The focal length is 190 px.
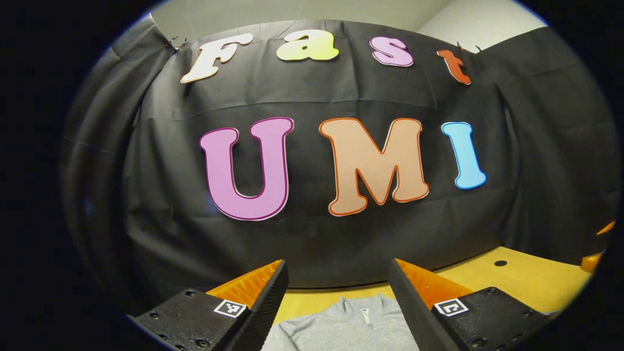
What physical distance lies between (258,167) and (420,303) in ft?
1.738

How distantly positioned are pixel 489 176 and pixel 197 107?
3.694ft

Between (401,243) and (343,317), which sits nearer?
(343,317)

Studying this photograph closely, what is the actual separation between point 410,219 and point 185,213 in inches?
28.73

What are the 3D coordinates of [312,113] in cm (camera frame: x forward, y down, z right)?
(56.2, -21.6, -0.2)

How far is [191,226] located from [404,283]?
647 mm

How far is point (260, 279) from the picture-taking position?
106 millimetres

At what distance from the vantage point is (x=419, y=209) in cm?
51.5

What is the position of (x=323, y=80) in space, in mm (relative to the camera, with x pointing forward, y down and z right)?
(578, -368, 28)

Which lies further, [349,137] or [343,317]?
[349,137]

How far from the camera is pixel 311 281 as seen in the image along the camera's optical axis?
0.534 metres

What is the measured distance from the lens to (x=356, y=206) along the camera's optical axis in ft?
1.766

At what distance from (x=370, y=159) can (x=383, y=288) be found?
0.486 m

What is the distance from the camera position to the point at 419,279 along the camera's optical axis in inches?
3.46

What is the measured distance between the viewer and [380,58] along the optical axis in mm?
592

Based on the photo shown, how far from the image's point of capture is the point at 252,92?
56.5 centimetres

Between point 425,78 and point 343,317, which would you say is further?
point 425,78

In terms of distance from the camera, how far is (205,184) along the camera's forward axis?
0.537 meters

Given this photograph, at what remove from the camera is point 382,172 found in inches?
21.27

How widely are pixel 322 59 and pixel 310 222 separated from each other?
649 mm

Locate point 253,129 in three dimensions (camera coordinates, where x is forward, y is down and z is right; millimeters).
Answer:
(525, -151, -173)
